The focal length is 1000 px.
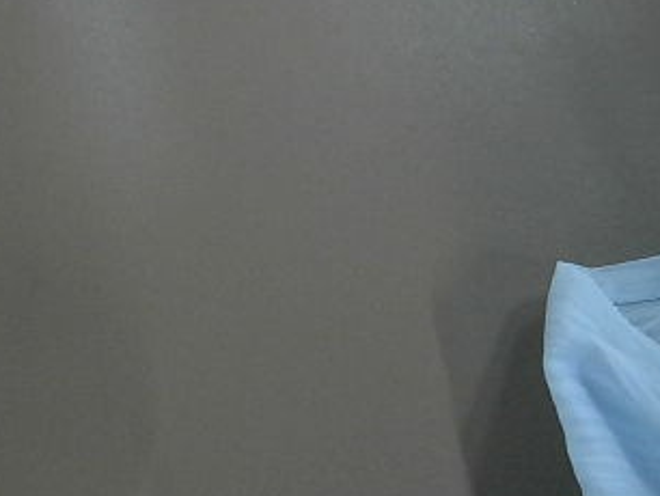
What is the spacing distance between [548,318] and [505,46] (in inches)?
3.88

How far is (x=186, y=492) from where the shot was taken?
0.280m

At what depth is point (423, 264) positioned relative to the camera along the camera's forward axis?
0.309 meters

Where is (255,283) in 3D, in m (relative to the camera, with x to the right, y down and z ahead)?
(-0.022, 0.011, 0.300)

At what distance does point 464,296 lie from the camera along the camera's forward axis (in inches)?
12.10

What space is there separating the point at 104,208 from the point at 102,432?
6.6 cm

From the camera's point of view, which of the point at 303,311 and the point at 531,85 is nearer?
the point at 303,311

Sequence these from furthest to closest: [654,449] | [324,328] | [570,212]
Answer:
1. [570,212]
2. [324,328]
3. [654,449]

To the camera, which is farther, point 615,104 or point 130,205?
point 615,104

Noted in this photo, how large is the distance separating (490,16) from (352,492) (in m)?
0.164

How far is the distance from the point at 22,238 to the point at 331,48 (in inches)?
4.54

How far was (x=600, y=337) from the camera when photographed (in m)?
0.285

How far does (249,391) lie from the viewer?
290 mm

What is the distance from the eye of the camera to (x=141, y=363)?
0.948 ft

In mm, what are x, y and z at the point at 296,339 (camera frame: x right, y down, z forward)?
(-10, 27, 297)

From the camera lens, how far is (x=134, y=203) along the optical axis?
0.993 feet

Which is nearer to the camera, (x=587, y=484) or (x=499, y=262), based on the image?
(x=587, y=484)

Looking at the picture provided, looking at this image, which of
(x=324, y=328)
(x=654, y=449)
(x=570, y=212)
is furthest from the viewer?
(x=570, y=212)

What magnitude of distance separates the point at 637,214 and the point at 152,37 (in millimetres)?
166

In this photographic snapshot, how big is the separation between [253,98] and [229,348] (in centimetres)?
8.1

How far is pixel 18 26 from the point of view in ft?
1.035

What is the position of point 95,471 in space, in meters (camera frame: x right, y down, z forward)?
(-0.064, 0.061, 0.279)

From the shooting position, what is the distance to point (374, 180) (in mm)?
315
